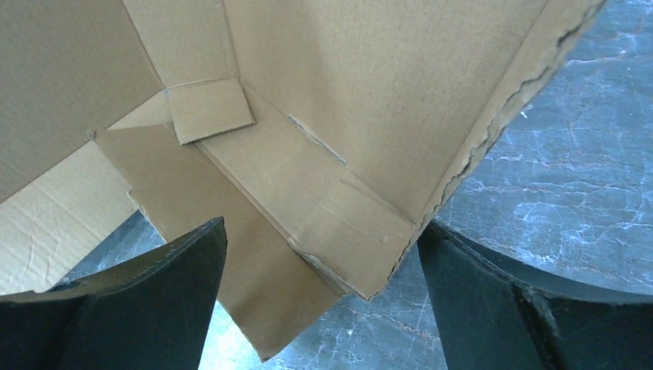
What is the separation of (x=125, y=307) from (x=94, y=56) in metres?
0.171

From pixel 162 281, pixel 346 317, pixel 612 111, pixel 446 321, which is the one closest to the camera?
pixel 162 281

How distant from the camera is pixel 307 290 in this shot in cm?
15.6

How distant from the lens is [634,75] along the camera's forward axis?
0.223 meters

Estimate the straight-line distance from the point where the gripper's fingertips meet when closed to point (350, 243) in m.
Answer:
0.017

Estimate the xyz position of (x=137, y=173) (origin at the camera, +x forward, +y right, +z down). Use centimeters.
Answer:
(19.0, -10.8, -0.8)

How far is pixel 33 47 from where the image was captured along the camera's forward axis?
16.3 cm

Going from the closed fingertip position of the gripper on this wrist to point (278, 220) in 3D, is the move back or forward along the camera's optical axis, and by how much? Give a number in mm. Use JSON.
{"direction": "forward", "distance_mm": 25}

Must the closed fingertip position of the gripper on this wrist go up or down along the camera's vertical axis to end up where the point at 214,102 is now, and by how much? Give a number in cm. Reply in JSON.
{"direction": "up", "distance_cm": 7.0}

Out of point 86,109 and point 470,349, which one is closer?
point 470,349

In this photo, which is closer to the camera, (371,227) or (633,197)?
(371,227)

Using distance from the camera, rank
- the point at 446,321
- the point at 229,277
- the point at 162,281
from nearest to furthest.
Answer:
the point at 162,281 → the point at 446,321 → the point at 229,277

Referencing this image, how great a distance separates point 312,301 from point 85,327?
4.11 inches

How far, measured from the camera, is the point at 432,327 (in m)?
0.183

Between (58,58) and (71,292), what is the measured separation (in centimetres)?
16.4

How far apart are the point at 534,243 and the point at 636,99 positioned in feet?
0.406

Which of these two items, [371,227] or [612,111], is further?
[612,111]

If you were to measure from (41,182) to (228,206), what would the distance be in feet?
0.408

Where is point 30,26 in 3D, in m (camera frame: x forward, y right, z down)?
(0.157, -0.140, -0.076)

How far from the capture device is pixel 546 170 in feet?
0.679

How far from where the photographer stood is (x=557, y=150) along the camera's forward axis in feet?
0.691

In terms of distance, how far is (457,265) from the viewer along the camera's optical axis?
104 mm

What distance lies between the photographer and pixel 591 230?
190 mm

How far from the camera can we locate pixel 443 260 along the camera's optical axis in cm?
11.7

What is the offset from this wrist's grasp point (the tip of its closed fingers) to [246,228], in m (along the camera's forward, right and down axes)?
(0.022, -0.039, 0.005)

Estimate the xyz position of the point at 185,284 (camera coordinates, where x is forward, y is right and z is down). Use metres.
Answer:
(0.105, -0.044, 0.031)

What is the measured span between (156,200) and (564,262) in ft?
0.749
